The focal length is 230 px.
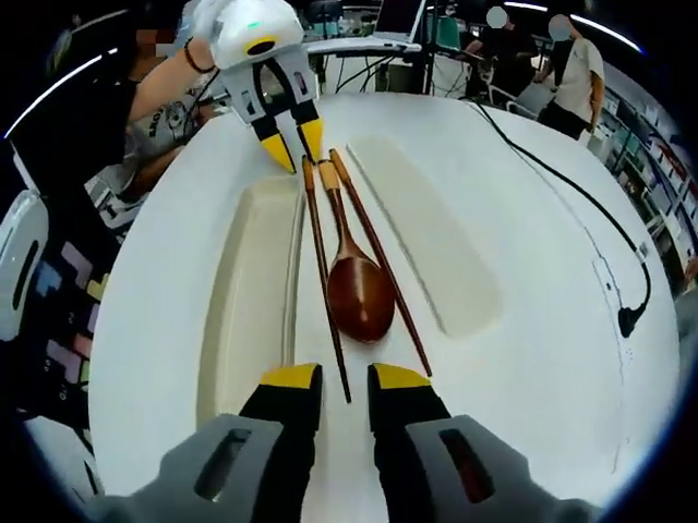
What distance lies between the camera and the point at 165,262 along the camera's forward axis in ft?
0.552

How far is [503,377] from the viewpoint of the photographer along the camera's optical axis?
10.9 cm

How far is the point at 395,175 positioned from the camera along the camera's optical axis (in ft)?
0.700

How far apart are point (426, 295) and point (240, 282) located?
0.130 m

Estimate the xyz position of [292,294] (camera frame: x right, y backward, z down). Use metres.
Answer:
(-0.036, -0.148, 0.022)

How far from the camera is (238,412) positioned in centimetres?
10.4

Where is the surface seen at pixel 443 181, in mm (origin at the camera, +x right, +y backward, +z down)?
(99, -210, -81)

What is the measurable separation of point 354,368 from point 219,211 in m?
0.187

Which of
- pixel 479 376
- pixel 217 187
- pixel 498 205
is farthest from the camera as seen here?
pixel 217 187

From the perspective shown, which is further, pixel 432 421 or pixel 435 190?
pixel 435 190

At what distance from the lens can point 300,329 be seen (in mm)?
136

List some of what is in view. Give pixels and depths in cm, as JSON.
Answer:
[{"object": "case", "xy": [256, 294], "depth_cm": 14.8}, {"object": "chopstick", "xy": [327, 294], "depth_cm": 13.8}, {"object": "lid", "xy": [420, 223], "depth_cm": 17.8}, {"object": "spoon bowl", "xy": [360, 296], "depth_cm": 12.8}]

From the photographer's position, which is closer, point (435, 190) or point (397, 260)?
point (397, 260)

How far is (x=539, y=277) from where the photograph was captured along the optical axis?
145mm

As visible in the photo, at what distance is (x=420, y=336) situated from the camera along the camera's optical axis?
0.426ft

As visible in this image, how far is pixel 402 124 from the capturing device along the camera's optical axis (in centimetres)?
28.6

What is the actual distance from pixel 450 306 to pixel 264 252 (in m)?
0.139

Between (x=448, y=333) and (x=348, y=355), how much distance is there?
6.4 cm
